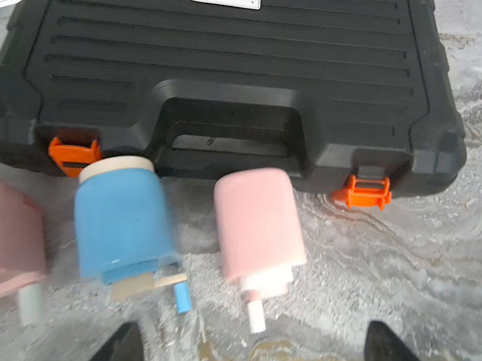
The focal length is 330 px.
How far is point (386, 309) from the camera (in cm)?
27.0
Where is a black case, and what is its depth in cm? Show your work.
Pixel: (313, 78)
Endpoints: (8, 24), (444, 53)
Apparent size = √((444 - 8)² + (53 - 24)²) = 437 px
Real size ≈ 34.8 cm
Distance = focal length × real size / apparent size = 330 × 34.8 / 437 = 26.3 cm
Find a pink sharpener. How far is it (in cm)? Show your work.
Pixel: (257, 216)
Endpoints: (222, 256), (303, 243)
Apparent size = √((303 - 222)² + (256 - 243)²) = 82 px
Real size ≈ 5.2 cm
Distance = focal length × real size / apparent size = 330 × 5.2 / 82 = 20.9 cm
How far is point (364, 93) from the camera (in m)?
0.256
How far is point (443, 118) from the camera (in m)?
0.251
